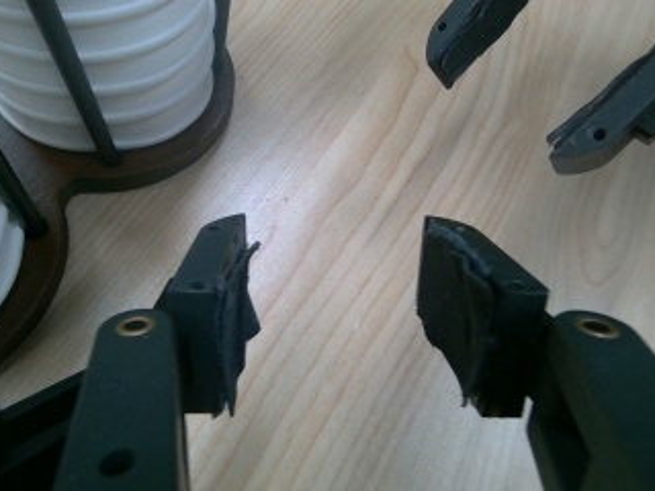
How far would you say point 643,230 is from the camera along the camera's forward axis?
22.7 centimetres

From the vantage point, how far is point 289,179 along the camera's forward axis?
0.635 feet

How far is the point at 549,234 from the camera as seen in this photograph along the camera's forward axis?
0.697 feet

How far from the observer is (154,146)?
171mm

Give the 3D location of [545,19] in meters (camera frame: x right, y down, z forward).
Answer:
(0.135, -0.141, 0.287)

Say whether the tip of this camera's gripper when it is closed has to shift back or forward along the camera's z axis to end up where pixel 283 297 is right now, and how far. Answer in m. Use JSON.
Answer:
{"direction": "forward", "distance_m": 0.057}

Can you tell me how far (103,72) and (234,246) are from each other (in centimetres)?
8.6

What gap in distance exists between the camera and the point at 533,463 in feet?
0.538

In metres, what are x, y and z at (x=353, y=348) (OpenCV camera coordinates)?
(0.009, 0.039, 0.167)

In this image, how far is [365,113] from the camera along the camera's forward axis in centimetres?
22.0

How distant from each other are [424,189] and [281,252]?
2.97 inches

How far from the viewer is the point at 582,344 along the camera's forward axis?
0.068m

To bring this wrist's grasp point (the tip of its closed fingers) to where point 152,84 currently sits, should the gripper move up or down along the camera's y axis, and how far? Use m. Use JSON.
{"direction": "up", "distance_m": 0.057}

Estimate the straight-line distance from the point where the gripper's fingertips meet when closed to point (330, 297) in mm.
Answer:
64

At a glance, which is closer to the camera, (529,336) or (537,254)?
(529,336)

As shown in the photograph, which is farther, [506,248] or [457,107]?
[457,107]

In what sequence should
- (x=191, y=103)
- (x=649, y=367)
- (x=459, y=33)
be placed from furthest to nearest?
(x=191, y=103), (x=459, y=33), (x=649, y=367)

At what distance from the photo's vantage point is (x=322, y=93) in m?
0.220

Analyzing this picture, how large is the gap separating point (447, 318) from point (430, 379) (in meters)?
0.082

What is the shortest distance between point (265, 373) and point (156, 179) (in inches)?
3.47

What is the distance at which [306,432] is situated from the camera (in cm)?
15.0

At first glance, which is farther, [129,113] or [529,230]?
[529,230]

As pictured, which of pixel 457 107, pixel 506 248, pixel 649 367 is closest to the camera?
pixel 649 367

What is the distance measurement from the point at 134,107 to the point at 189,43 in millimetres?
29

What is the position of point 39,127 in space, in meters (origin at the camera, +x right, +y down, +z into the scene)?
(-0.104, -0.042, 0.151)

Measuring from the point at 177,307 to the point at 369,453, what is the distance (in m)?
0.108

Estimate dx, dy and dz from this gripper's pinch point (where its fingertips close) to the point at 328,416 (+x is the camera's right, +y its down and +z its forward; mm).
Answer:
(0, 57, 43)
